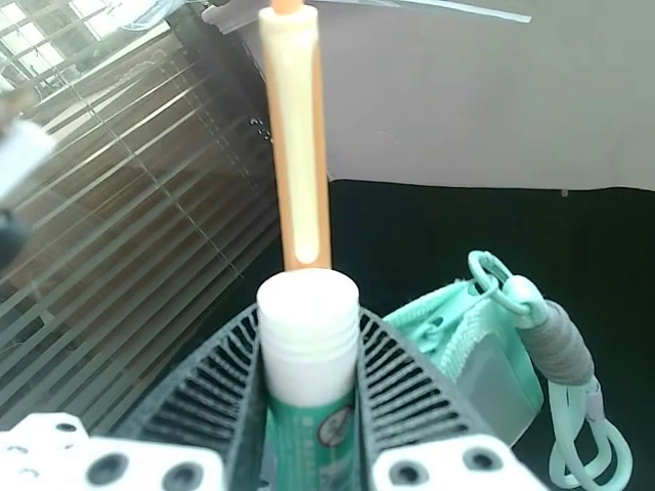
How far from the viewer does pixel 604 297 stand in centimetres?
37.0

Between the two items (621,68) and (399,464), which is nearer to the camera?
(399,464)

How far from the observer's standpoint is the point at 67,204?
48.9 cm

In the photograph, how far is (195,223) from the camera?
58.6 centimetres

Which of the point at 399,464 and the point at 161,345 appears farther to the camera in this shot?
the point at 161,345

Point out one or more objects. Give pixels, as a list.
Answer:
- pen [297,133]
- pouch [480,358]
- glue stick [307,348]

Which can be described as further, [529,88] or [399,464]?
[529,88]

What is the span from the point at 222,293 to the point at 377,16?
39.2 centimetres

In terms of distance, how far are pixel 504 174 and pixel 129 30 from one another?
0.427 m

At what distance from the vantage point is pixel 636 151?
374mm

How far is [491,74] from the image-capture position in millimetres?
392

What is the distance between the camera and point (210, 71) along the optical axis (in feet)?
1.835

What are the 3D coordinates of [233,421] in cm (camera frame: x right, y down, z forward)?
(-2.0, 3.4, 8.9)

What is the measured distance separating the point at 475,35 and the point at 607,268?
0.712ft

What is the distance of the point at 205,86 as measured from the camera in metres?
0.562

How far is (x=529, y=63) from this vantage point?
363 mm

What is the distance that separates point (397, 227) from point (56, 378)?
16.65 inches

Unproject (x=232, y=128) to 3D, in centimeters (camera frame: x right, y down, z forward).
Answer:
(-13.7, -15.1, 59.6)
